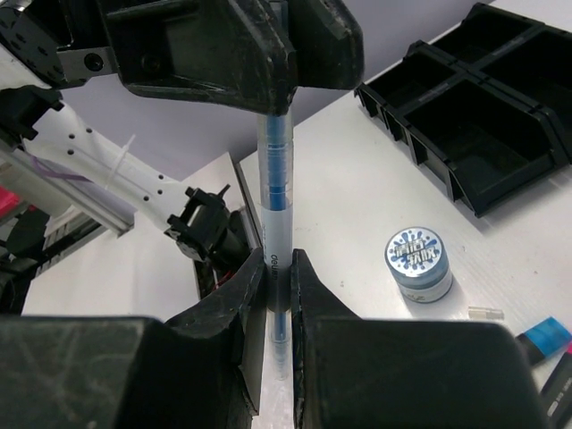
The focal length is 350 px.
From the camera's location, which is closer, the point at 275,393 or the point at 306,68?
the point at 306,68

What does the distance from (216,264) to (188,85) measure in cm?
46.8

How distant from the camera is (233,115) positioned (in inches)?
29.35

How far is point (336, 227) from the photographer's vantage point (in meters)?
0.541

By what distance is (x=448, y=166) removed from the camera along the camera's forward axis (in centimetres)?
41.7

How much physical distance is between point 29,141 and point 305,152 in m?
0.435

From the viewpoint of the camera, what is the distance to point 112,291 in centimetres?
69.9

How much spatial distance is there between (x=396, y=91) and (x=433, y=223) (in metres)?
0.307

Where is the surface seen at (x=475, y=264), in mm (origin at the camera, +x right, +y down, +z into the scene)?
(215, 63, 414)

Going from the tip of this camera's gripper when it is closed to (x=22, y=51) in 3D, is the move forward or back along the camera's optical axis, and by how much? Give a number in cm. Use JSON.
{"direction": "forward", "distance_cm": 8.5}

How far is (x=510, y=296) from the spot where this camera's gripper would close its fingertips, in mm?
340

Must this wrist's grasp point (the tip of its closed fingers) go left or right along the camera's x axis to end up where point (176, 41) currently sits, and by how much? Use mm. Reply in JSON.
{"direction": "left", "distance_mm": 31}

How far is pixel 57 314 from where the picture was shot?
2.420ft

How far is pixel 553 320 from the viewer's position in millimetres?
336

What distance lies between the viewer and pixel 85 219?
0.949 metres

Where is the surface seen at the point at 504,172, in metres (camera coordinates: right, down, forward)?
(0.283, -0.054, 0.466)

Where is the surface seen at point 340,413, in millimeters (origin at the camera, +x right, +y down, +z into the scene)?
(4, 18, 30)

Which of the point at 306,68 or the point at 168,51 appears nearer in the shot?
the point at 306,68

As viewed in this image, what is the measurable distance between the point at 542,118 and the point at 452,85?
134 mm

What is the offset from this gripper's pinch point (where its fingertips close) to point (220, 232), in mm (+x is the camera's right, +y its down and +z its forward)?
(-100, 11, 358)

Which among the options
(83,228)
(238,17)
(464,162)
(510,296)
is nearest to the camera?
(238,17)

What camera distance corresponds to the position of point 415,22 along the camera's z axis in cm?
72.5

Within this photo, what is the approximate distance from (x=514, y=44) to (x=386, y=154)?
22.9 cm

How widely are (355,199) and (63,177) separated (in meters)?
0.562

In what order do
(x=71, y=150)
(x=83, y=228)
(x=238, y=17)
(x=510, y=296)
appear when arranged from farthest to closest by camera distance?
(x=83, y=228), (x=71, y=150), (x=510, y=296), (x=238, y=17)

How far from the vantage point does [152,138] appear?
724 mm

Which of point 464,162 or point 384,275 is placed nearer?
point 384,275
